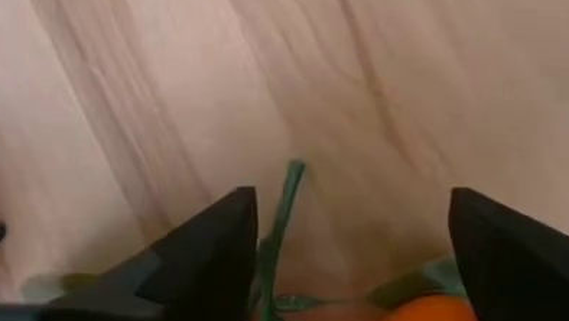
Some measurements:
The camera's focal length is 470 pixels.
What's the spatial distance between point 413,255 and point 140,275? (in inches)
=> 2.9in
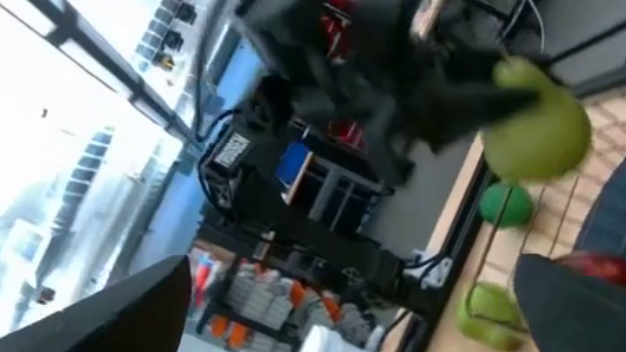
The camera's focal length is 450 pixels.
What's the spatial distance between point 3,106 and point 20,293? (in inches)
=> 68.4in
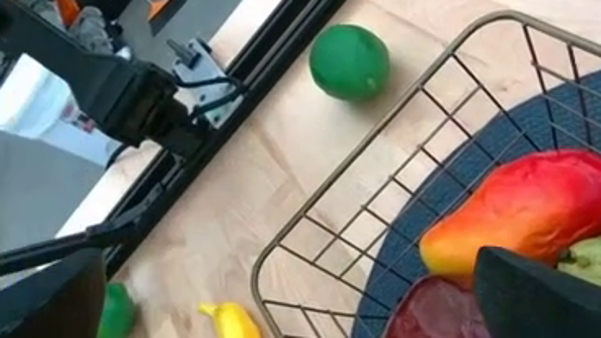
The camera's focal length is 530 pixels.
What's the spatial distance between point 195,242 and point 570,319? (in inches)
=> 20.7in
